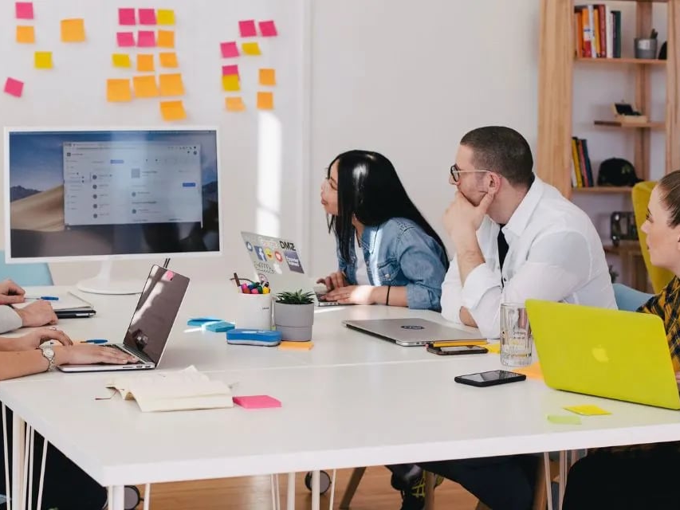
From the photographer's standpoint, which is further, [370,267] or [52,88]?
[52,88]

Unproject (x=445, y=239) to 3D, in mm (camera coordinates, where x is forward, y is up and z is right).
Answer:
(5393, 77, 518)

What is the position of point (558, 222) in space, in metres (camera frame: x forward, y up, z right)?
(2.56, 0.08, 0.51)

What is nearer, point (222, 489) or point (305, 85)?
point (222, 489)

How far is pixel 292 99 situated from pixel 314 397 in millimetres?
3238

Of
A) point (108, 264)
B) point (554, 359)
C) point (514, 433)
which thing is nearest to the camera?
point (514, 433)

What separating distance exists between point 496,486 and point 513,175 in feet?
2.80

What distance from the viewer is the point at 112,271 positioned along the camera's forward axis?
4.73 meters

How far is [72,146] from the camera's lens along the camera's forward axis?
10.5ft

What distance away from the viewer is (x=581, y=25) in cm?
512

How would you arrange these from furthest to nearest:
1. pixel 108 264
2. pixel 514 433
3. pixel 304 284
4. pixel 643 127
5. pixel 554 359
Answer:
pixel 643 127
pixel 108 264
pixel 304 284
pixel 554 359
pixel 514 433

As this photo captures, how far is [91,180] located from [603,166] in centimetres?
297

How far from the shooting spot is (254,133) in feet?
15.9

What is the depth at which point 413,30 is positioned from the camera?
510 centimetres

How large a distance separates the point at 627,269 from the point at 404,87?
147 centimetres

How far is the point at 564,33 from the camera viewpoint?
5024 mm

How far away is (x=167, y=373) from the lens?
6.47ft

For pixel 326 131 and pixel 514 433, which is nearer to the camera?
pixel 514 433

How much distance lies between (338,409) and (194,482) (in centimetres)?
187

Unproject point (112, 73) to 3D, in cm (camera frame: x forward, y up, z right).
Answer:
(461, 77, -97)

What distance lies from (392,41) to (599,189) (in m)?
1.20

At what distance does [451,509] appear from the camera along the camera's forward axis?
3.27m

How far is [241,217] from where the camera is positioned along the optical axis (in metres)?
4.88
